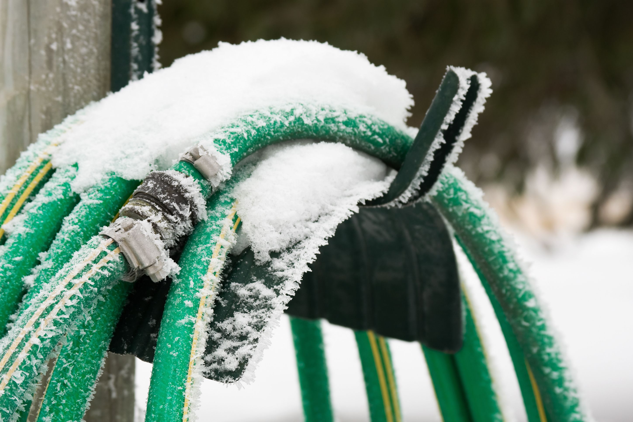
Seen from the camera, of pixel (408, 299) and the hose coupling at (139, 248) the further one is pixel (408, 299).
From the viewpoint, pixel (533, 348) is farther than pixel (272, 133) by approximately 95 mm.
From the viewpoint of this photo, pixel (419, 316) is 587 mm away.
